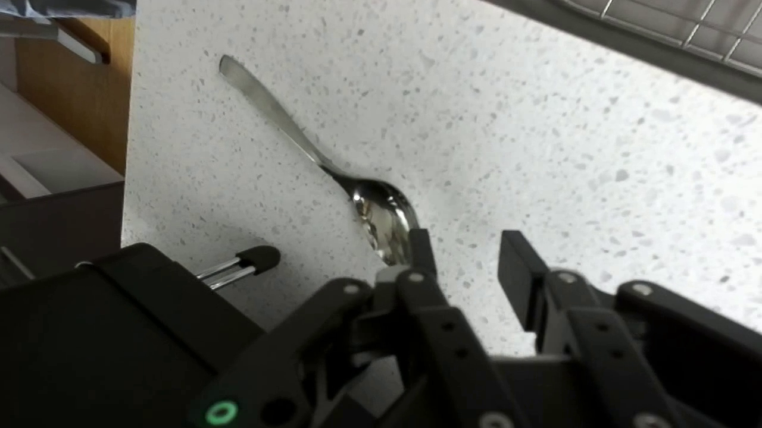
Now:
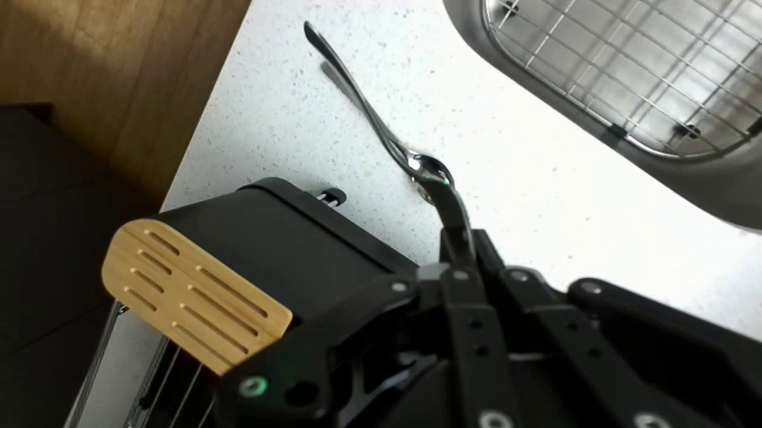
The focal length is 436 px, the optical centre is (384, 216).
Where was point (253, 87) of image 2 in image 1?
[161, 116]
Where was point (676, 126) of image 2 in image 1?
out of view
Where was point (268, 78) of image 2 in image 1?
[172, 100]
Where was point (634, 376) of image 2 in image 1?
on the gripper
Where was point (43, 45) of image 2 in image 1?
hidden
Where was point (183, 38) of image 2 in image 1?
hidden
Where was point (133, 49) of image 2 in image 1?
hidden
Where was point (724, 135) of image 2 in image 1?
out of view
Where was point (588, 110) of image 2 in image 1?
[731, 62]
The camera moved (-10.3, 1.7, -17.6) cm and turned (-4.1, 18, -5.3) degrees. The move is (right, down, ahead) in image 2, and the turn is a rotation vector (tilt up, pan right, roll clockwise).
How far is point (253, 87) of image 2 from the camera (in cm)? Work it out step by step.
In image 1: (161, 116)
Lens distortion: small
Corrected for the turn = (161, 116) rotated by (4.1, -18, 5.3) degrees = (-46, 18)
Disparity in x = -46 - 253 = -299 px
Pixels from centre = -46 - 384 = -430 px
Depth = (focal length × move right - pixels from centre × move ahead) / disparity = (436 × (-10.3) - (-430) × (-17.6)) / (-299) = (-4490.8 - 7568) / (-299) = -12058.8 / (-299) = 40.3 cm
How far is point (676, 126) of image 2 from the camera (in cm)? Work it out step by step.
In image 1: out of view, so can't triangulate
Depth ≈ 52.2 cm
